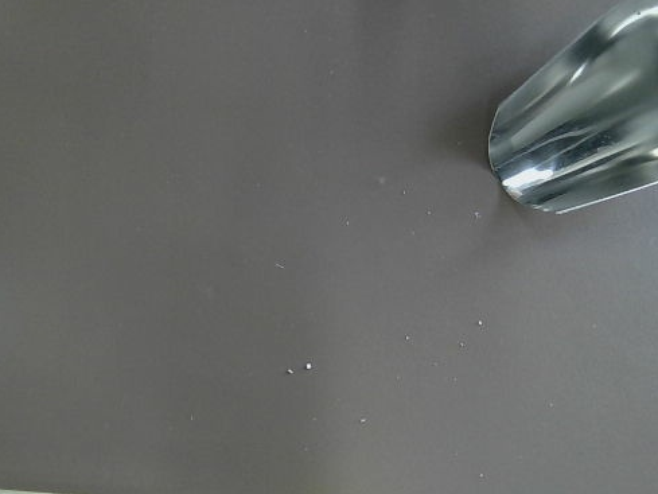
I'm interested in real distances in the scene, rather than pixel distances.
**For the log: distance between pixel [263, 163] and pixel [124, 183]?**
About 8 cm.

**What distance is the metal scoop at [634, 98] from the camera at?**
Looks like 33 cm.

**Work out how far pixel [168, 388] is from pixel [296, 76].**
Roughly 20 cm in a straight line.

